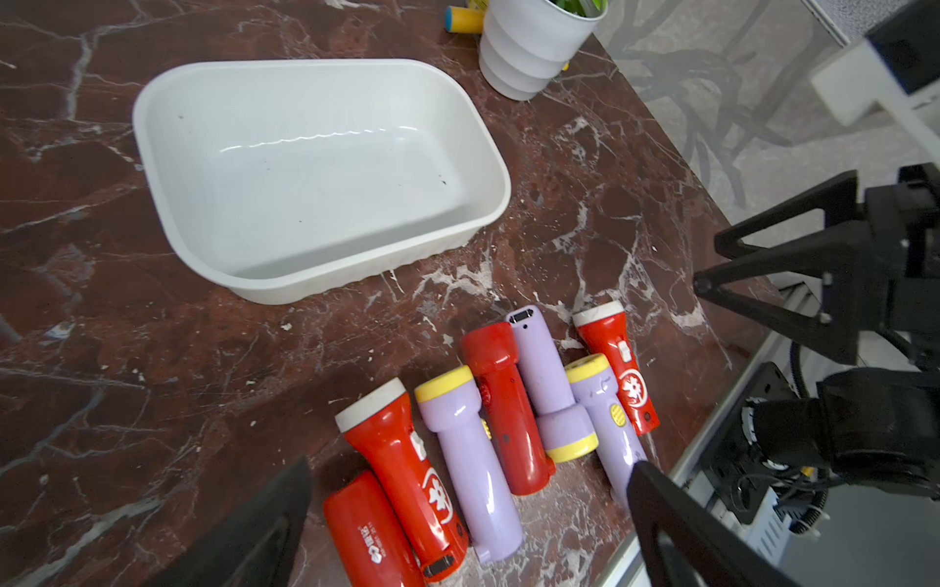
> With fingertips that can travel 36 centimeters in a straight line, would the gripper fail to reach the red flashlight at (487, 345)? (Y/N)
N
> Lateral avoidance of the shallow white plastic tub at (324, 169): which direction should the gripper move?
right
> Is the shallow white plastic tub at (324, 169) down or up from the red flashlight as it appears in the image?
up
